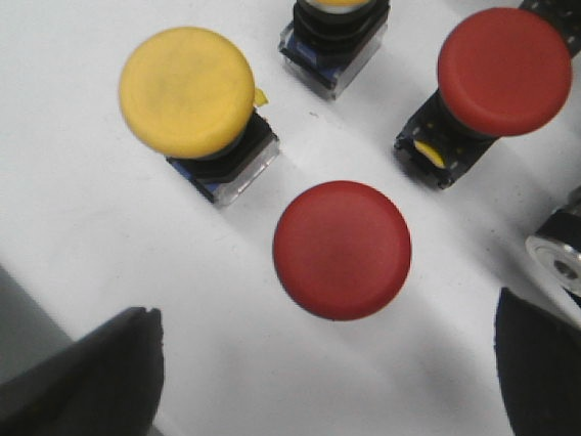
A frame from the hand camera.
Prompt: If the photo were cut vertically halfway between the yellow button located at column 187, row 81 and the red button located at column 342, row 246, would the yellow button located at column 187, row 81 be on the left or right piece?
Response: left

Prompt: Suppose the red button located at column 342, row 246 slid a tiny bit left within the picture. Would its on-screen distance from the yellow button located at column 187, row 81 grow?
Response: no

